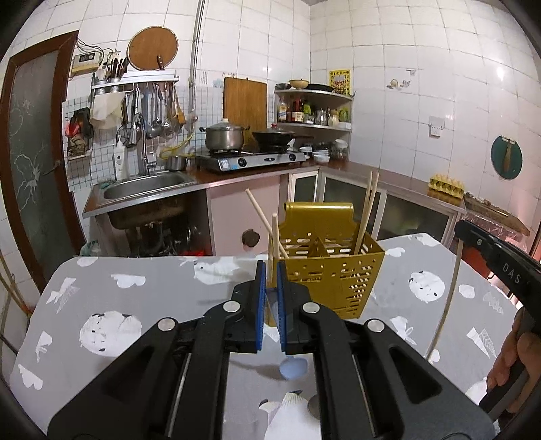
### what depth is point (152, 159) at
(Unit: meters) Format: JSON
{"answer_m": 1.18}

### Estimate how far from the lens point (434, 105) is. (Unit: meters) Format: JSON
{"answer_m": 1.12}

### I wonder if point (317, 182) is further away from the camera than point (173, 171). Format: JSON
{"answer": true}

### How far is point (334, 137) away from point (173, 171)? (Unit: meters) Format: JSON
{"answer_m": 1.54}

